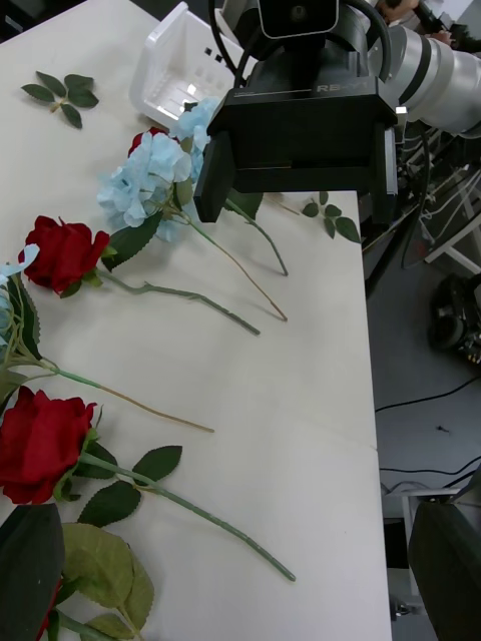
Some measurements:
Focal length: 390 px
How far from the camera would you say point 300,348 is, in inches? 22.3 in
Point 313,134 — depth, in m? 0.235 m
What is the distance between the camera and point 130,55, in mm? 782 mm
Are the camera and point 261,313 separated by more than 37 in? Nope
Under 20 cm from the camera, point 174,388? Nope
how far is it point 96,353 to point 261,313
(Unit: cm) 24.1 cm
